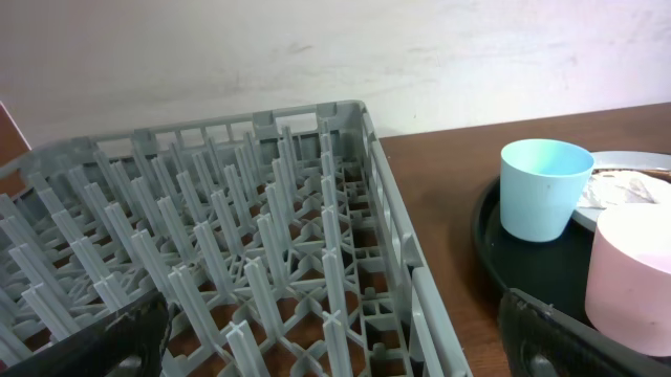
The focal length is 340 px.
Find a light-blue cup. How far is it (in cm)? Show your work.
Location: (546, 165)
Edges: (544, 241), (548, 139)
Apparent size = sqrt((548 - 544)**2 + (241 - 139)**2) = 102 px
Actual size ~ 10.2 cm
Distance from the camera = focal length * actual size / apparent size = 340 * 10.2 / 102 = 34.0 cm
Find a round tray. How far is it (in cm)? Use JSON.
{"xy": [543, 268], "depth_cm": 31.0}
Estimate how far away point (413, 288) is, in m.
0.194
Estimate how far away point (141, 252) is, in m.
0.283
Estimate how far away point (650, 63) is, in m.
0.567
